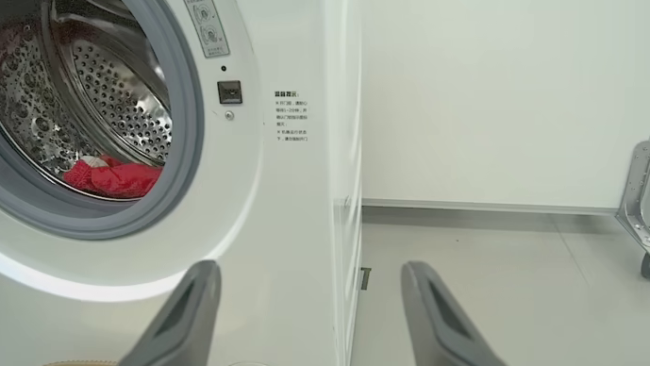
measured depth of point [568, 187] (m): 1.031
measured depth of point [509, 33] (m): 0.919
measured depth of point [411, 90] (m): 0.980
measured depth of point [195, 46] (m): 0.423
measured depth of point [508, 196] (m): 1.055
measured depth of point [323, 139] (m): 0.423
